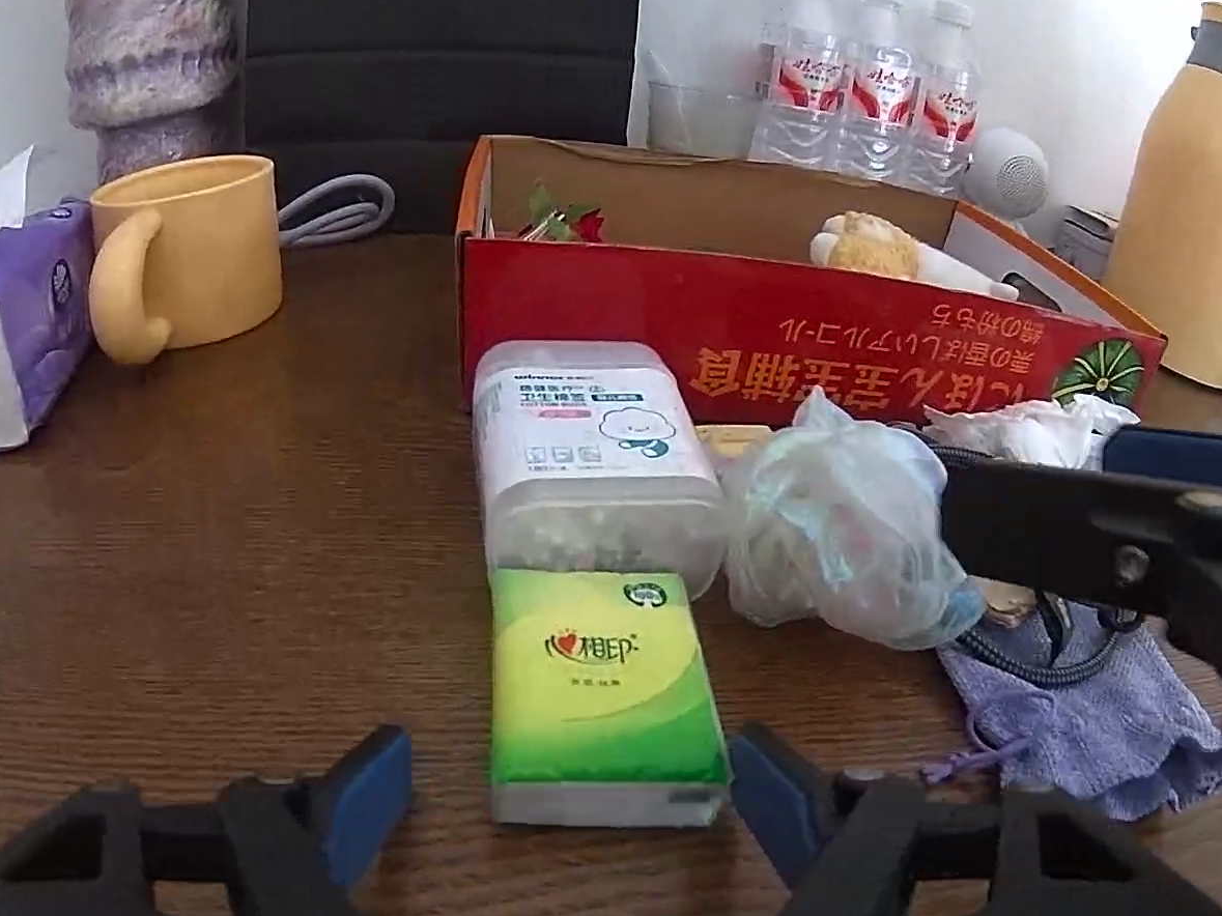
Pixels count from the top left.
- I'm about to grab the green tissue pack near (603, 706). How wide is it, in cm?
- 4.8 centimetres
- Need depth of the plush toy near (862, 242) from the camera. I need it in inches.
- 14.1 inches
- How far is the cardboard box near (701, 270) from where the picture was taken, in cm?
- 25.8 centimetres
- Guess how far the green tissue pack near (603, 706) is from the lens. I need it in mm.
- 163 millimetres
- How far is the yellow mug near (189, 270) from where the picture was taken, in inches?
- 12.1 inches
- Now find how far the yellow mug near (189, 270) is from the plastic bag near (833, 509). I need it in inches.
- 11.6 inches
